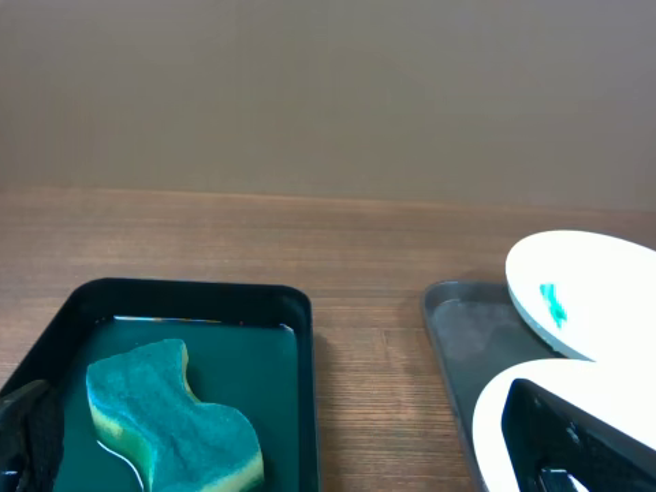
<question>Quick sanity check: is the white plate at column 640, row 321 closer than 18 cm to the end effector tips? (yes/no)</question>
<answer>No</answer>
<question>Along the approach direction, how far must the gripper still advance to reach the green sponge at column 187, row 442?</question>
<answer>~10.0 cm</answer>
<question>Looking at the image, how far left or right of the fingertips is the green sponge at column 187, row 442?</question>
<answer>5.2 cm left</answer>
